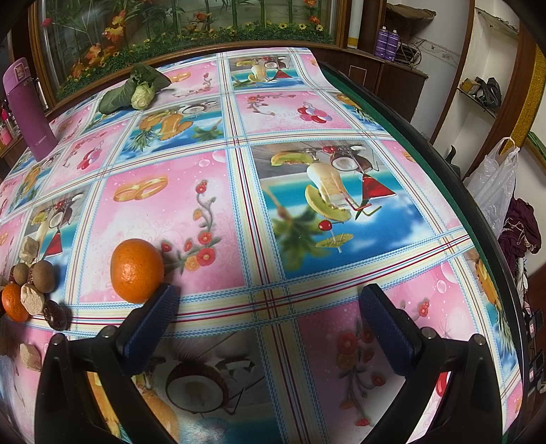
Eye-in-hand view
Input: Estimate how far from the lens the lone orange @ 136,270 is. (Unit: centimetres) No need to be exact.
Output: Roughly 9 centimetres
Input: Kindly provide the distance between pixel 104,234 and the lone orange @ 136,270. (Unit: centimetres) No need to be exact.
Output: Roughly 8 centimetres
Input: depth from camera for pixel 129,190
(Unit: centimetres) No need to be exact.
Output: Roughly 16 centimetres
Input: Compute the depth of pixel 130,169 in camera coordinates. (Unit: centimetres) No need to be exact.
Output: Roughly 17 centimetres
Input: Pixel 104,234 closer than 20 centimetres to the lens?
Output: Yes
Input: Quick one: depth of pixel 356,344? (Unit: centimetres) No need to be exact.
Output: Roughly 9 centimetres
